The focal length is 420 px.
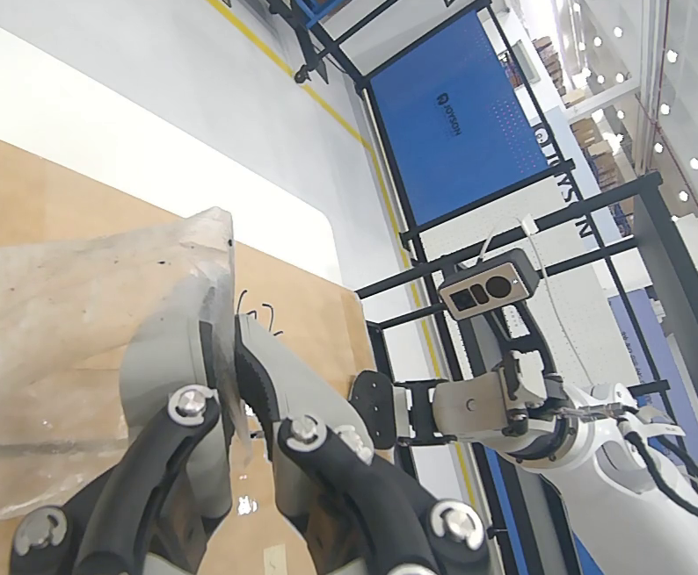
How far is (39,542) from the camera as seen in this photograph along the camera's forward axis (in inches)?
2.18

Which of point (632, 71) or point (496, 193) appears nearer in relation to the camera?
point (496, 193)

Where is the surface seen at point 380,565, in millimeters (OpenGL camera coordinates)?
(5, -40, -60)

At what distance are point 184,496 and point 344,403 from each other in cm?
4.1

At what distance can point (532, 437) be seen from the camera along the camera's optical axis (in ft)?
1.03

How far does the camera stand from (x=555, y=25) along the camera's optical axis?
3844 mm

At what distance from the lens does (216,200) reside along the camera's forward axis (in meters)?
0.52

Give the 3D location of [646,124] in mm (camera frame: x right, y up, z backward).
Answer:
(2599, 1434, -4210)

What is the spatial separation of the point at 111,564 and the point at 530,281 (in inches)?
13.33

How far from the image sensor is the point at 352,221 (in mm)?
2702

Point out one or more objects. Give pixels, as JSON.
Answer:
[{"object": "lifted clear tape", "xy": [73, 301]}]

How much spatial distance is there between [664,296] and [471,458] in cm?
240.7

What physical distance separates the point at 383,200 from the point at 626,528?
124.49 inches

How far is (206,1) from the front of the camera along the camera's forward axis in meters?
2.05

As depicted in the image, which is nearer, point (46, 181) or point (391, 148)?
point (46, 181)

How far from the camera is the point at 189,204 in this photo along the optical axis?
0.47m

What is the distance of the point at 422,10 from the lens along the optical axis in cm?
346.2
